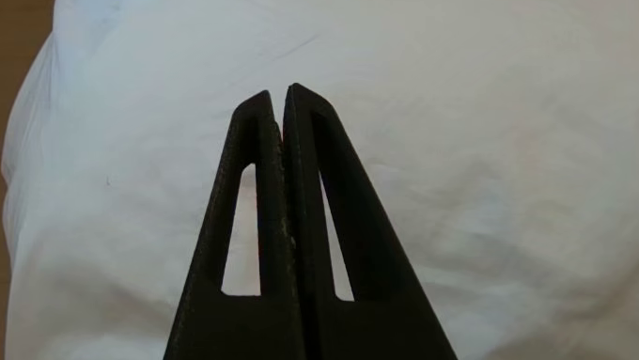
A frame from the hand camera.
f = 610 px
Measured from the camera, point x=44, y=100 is 42cm away.
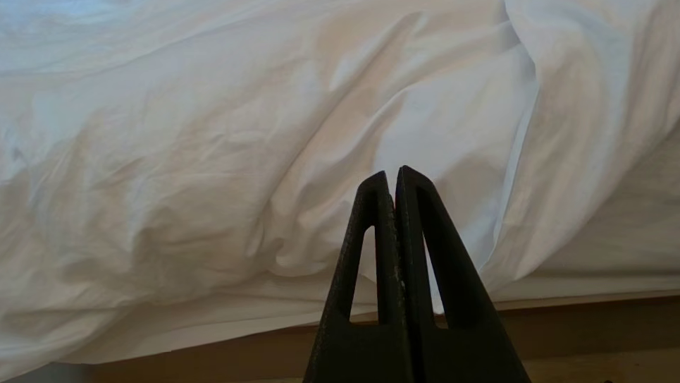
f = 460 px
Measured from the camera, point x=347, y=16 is 40cm away.
